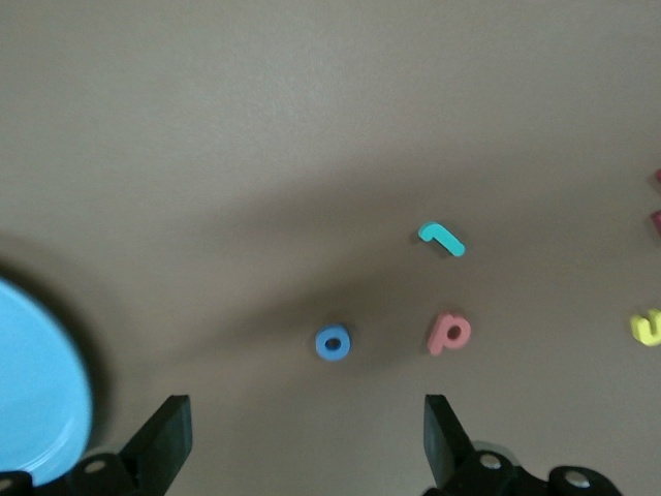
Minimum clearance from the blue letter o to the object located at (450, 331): 6 centimetres
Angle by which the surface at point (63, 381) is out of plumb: 67°
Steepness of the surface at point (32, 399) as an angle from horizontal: 3°
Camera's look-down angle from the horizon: 76°
